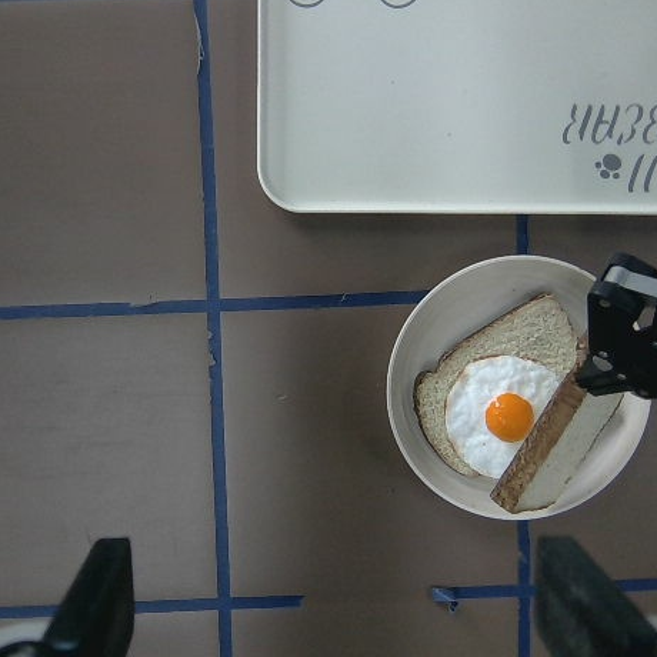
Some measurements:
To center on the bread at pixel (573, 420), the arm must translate right.
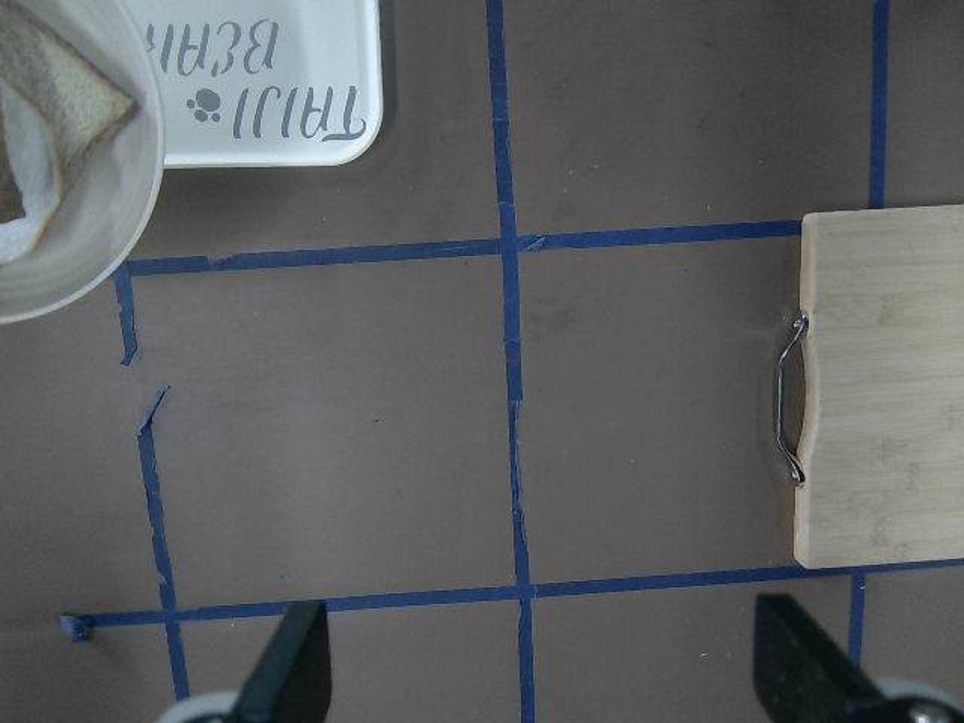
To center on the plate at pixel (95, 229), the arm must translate left.
